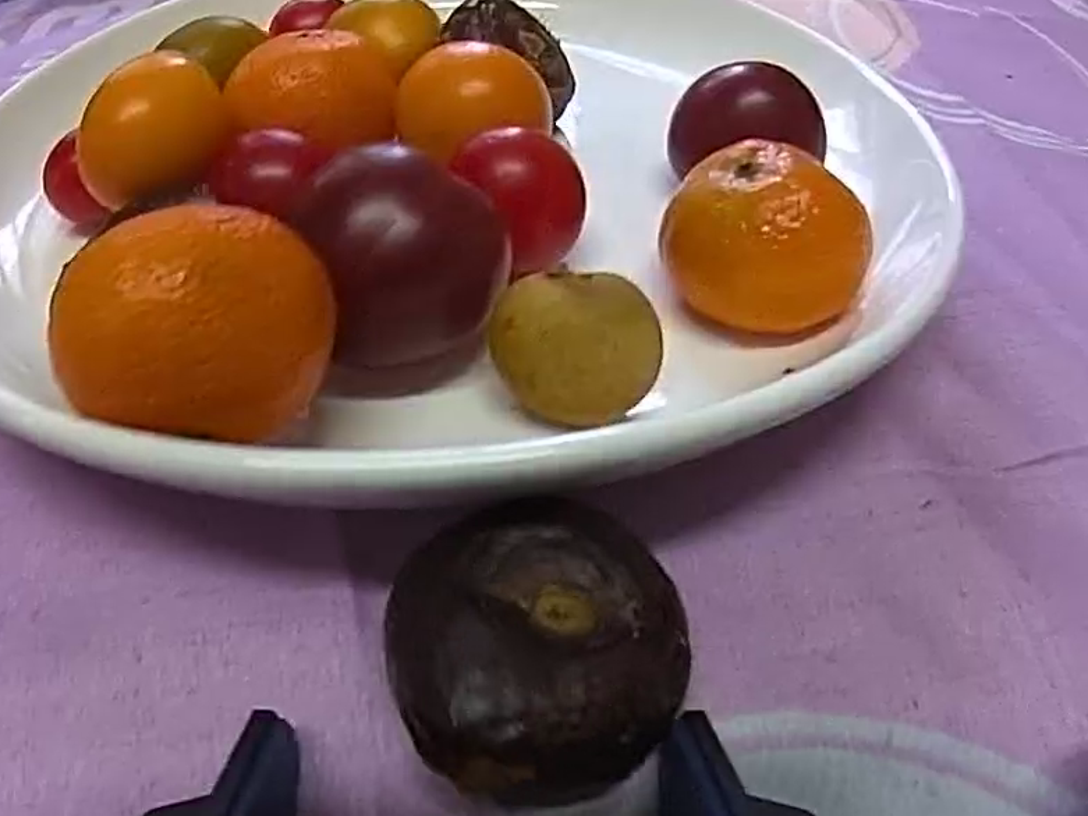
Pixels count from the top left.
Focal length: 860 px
<question>On the screen, to get to the white plate at <435, 458>, which vertical direction does the dark brown fruit at <539, 650> need to take?</question>
<answer>up</answer>
<question>Is the 7 centimeters finger gap too small to fit the dark brown fruit at <539, 650>? True or false?</question>
<answer>false</answer>
